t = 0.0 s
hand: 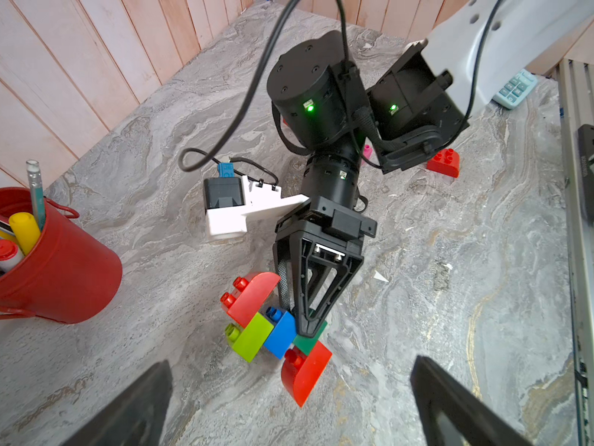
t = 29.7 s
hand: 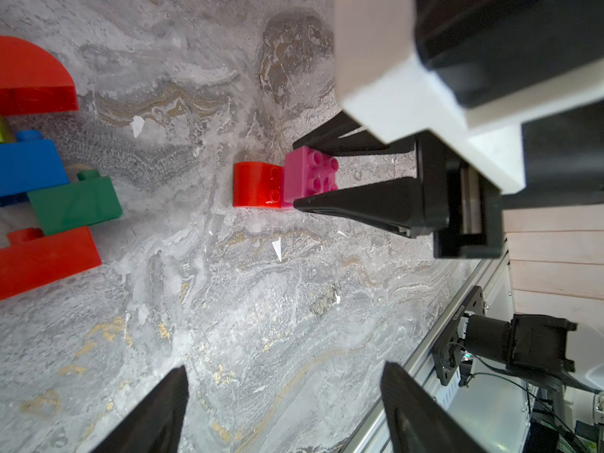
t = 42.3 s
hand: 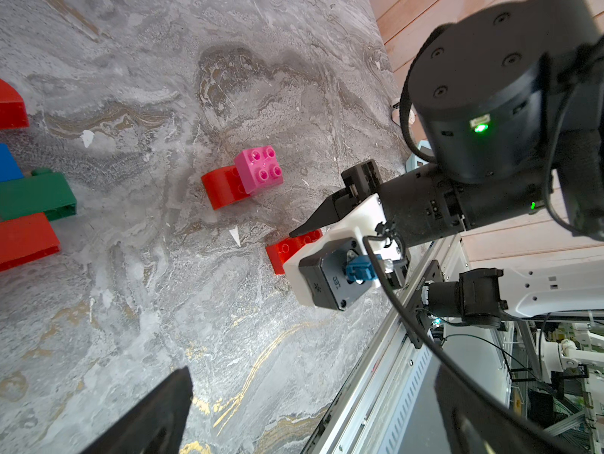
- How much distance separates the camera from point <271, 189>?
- 29.8 centimeters
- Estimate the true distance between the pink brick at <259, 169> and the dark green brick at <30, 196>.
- 13.9 centimeters
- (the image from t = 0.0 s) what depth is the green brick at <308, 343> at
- 21.4 centimeters
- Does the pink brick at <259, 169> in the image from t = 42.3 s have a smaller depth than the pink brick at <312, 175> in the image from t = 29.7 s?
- No
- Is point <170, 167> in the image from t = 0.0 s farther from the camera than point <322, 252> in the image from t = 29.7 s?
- Yes
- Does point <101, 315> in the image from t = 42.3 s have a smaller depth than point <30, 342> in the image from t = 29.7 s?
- No
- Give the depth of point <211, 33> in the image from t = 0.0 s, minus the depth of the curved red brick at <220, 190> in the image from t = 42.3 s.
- 32.7 centimeters
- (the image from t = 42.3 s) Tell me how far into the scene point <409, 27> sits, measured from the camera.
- 56.8 centimeters
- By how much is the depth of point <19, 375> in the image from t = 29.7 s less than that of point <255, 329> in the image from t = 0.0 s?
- 7.9 centimeters
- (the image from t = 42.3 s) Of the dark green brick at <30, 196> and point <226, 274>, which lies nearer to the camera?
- The dark green brick at <30, 196>
